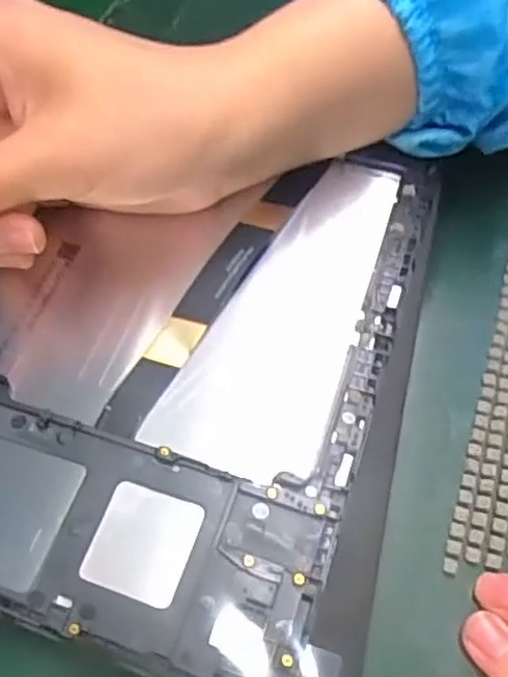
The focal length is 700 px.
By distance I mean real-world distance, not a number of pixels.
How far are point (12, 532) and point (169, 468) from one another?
49 millimetres

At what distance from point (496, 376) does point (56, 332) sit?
0.159 meters

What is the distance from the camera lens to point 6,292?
25.5cm

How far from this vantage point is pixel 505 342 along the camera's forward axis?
0.265 meters

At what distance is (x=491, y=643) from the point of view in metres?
0.199

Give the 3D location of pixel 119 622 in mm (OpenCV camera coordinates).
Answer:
(-36, 76, 180)

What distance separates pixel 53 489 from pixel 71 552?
20mm

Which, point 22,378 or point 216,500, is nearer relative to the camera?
point 216,500

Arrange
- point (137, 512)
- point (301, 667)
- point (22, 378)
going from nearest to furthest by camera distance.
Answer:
point (301, 667), point (137, 512), point (22, 378)

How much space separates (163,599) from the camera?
0.184 meters

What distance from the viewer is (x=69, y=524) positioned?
0.196m

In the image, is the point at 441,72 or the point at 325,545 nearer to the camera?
the point at 325,545

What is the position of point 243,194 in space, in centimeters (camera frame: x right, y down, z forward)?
(-0.5, -5.3, 26.3)

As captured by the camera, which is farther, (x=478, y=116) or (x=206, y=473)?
(x=478, y=116)

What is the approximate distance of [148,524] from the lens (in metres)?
0.197

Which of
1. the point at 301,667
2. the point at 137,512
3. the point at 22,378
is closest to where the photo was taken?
the point at 301,667

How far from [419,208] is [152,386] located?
0.397ft

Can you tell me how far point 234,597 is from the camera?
0.186 meters

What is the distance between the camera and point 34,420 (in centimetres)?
21.2

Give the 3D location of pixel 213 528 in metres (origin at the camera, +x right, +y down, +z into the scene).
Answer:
(-0.012, 0.054, 0.196)

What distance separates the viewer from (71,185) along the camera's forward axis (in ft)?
0.691

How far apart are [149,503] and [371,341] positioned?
90 millimetres

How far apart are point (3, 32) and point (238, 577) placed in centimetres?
16.7
